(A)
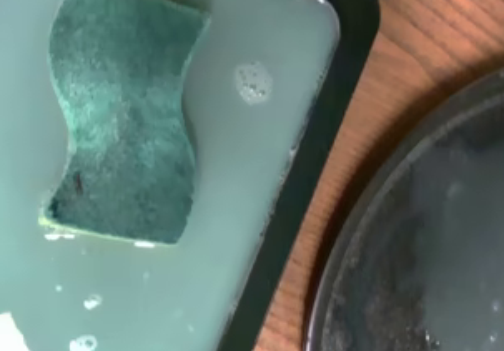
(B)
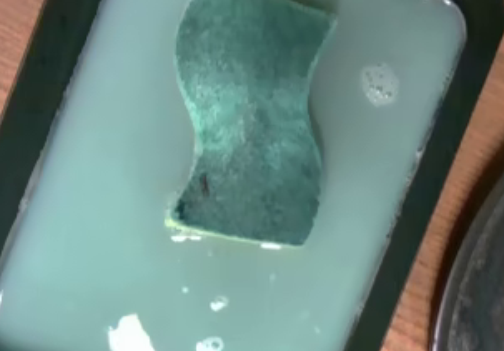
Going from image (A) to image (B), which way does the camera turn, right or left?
Left
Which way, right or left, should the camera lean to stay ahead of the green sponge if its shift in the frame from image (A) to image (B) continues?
Right
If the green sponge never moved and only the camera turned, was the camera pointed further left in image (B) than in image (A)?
Yes
